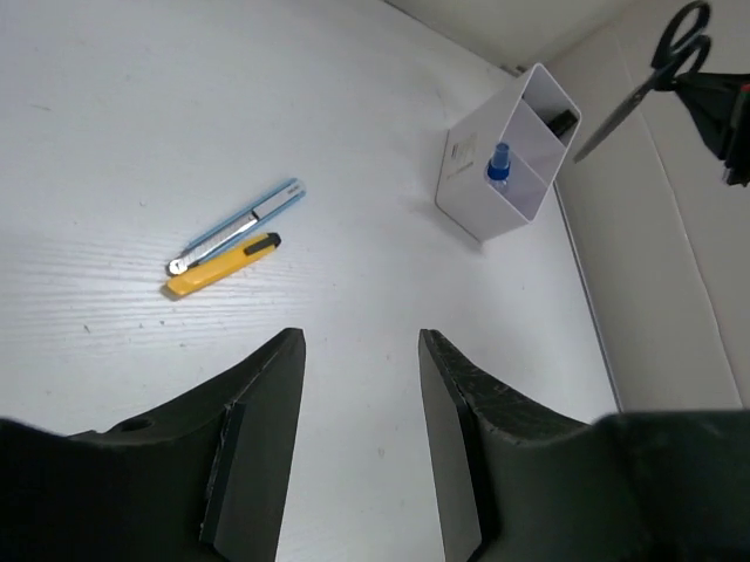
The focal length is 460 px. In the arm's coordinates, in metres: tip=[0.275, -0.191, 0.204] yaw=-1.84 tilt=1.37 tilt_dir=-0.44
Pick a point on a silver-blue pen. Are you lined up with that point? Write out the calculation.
Silver-blue pen: pixel (240, 223)
Where the gripper would land if it went straight down: (173, 414)
Error right in the picture ≈ 0.025 m
Error up in the picture ≈ 0.148 m
Picture right, in the arm's axes = (cos(yaw), sin(yaw)) = (cos(-1.84), sin(-1.84)) = (-0.266, -0.964)
Picture up, in the arm's axes = (-sin(yaw), cos(yaw)) = (0.964, -0.266)
Move = error right × picture right + error up × picture up = 0.025 × (-0.266, -0.964) + 0.148 × (0.964, -0.266) = (0.136, -0.063) m
Target = tip + move = (0.275, -0.191) + (0.136, -0.063) = (0.411, -0.254) m
Distance to move = √(0.136² + (-0.063)²) = 0.150 m
Lined up (within 0.02 m)? 0.150 ≥ 0.02, so no
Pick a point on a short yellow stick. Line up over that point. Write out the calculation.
Short yellow stick: pixel (223, 264)
Where the gripper would land if it went straight down: (173, 414)
Error right in the picture ≈ 0.015 m
Error up in the picture ≈ 0.108 m
Picture right, in the arm's axes = (cos(yaw), sin(yaw)) = (cos(-1.84), sin(-1.84)) = (-0.266, -0.964)
Picture up, in the arm's axes = (-sin(yaw), cos(yaw)) = (0.964, -0.266)
Move = error right × picture right + error up × picture up = 0.015 × (-0.266, -0.964) + 0.108 × (0.964, -0.266) = (0.100, -0.043) m
Target = tip + move = (0.275, -0.191) + (0.100, -0.043) = (0.375, -0.234) m
Distance to move = √(0.100² + (-0.043)²) = 0.109 m
Lined up already (within 0.02 m)? 0.109 ≥ 0.02, so no
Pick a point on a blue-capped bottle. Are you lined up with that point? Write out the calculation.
Blue-capped bottle: pixel (500, 164)
Where the gripper would land if it went straight down: (173, 414)
Error right in the picture ≈ 0.255 m
Error up in the picture ≈ 0.264 m
Picture right, in the arm's axes = (cos(yaw), sin(yaw)) = (cos(-1.84), sin(-1.84)) = (-0.266, -0.964)
Picture up, in the arm's axes = (-sin(yaw), cos(yaw)) = (0.964, -0.266)
Move = error right × picture right + error up × picture up = 0.255 × (-0.266, -0.964) + 0.264 × (0.964, -0.266) = (0.187, -0.316) m
Target = tip + move = (0.275, -0.191) + (0.187, -0.316) = (0.462, -0.507) m
Distance to move = √(0.187² + (-0.316)²) = 0.367 m
Lined up (within 0.02 m)? 0.367 ≥ 0.02, so no
